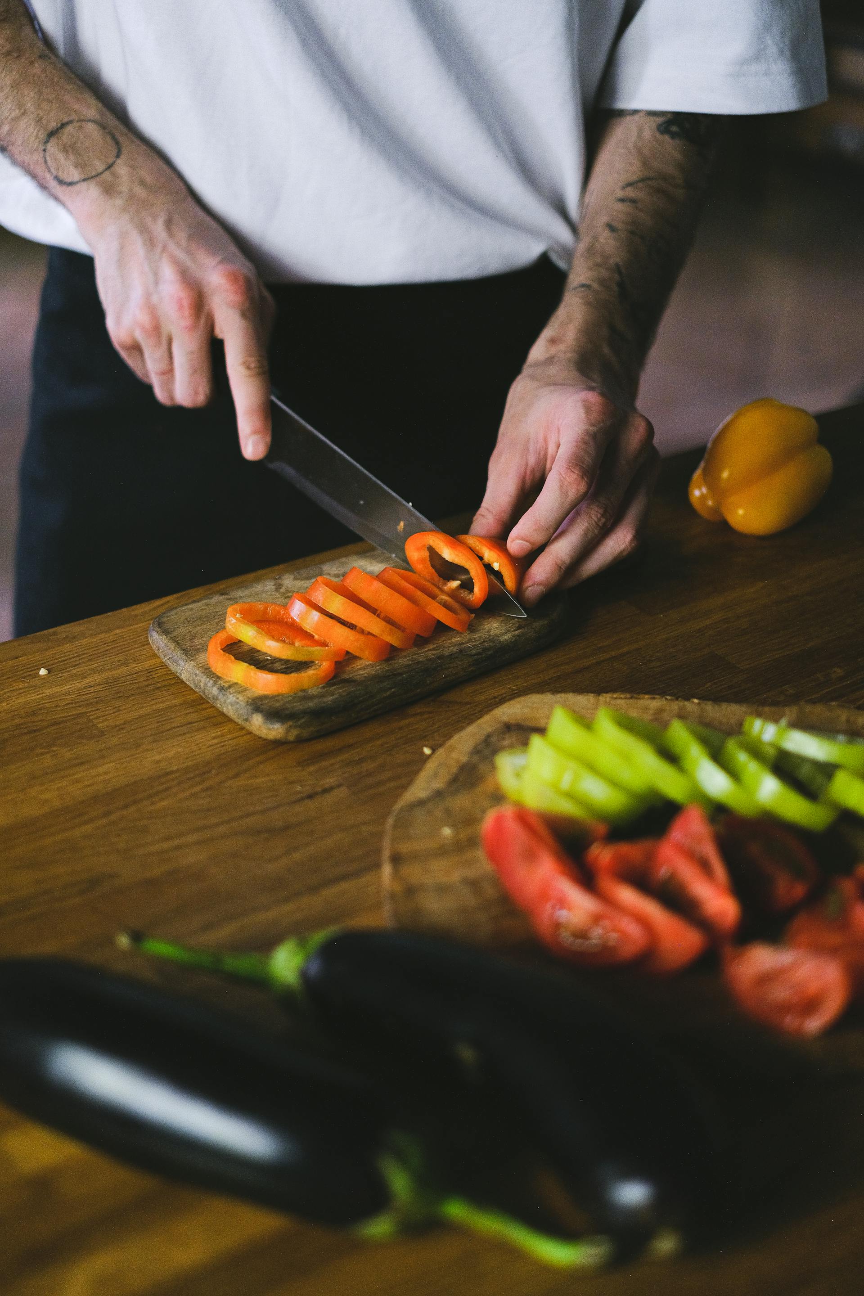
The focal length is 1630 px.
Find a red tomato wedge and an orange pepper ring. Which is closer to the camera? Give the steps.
Red tomato wedge: pixel (557, 893), depth ≈ 66.1 cm
Orange pepper ring: pixel (262, 675), depth ≈ 83.6 cm
Depths: 66.1 < 83.6
Closer to the camera: red tomato wedge
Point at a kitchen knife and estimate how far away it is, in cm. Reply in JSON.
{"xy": [353, 494], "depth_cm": 94.9}
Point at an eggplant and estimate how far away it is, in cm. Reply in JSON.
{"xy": [521, 1060], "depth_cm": 57.7}
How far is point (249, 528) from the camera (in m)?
1.11
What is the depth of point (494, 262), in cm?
104.8
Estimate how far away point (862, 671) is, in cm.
88.4
